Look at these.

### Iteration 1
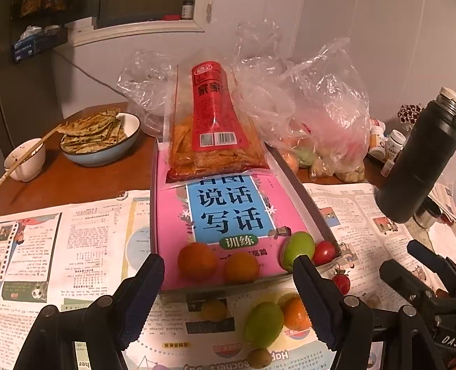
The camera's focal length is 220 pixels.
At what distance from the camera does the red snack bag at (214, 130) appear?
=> 336 millimeters

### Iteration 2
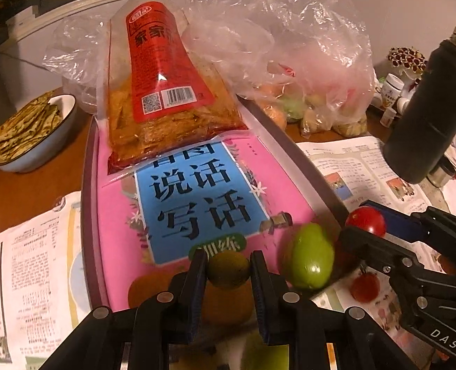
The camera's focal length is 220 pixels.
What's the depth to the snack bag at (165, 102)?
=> 215 millimeters
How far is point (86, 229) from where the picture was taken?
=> 153 millimeters
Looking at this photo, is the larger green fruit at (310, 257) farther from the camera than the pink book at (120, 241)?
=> No
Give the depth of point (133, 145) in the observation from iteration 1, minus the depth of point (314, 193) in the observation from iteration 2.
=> 225 millimeters
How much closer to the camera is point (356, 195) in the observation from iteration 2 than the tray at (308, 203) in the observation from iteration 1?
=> 73 millimeters
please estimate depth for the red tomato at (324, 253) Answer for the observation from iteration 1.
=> 234 millimeters
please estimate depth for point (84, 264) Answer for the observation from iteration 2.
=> 128 millimeters
